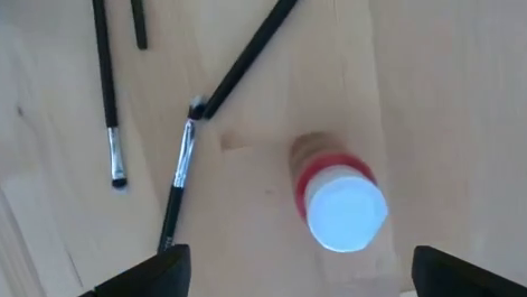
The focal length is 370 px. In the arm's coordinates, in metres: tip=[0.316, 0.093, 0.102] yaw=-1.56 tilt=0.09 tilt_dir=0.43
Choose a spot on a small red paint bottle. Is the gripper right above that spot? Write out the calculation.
Small red paint bottle: pixel (342, 209)
Spot straight below the gripper: (304, 240)
Error right in the image ≈ 0.013 m
Error up in the image ≈ 0.012 m
Image right, in the arm's axes = (cos(yaw), sin(yaw)) = (cos(-1.56), sin(-1.56)) = (0.011, -1.000)
Image up, in the arm's axes = (-sin(yaw), cos(yaw)) = (1.000, 0.011)
Move = error right * image right + error up * image up = 0.013 * (0.011, -1.000) + 0.012 * (1.000, 0.011) = (0.012, -0.013) m
Target = tip + move = (0.316, 0.093) + (0.012, -0.013) = (0.328, 0.080) m
Distance to move = sqrt(0.012^2 + (-0.013)^2) = 0.018 m
Lined up (within 0.02 m)? 0.018 < 0.02, so yes
